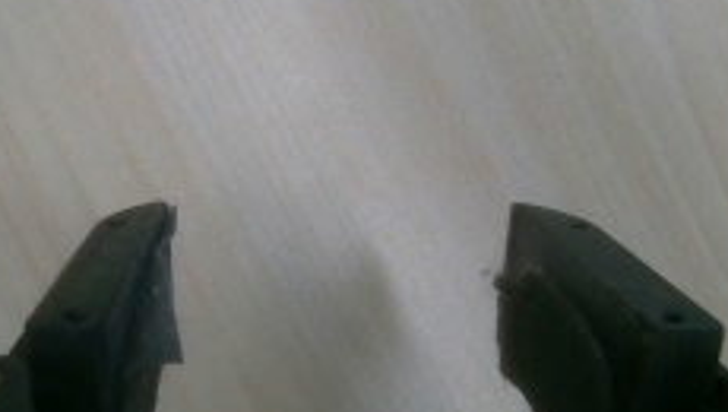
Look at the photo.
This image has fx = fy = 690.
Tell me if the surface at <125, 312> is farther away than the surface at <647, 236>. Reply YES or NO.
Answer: NO
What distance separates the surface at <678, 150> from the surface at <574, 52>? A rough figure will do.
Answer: roughly 32 millimetres
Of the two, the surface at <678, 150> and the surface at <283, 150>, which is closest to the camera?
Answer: the surface at <283, 150>
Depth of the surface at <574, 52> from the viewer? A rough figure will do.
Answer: Around 157 millimetres.
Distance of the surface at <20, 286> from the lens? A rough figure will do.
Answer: Its depth is about 121 millimetres.
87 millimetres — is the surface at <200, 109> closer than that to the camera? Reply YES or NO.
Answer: NO
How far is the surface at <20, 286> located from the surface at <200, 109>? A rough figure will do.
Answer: Just about 48 millimetres.
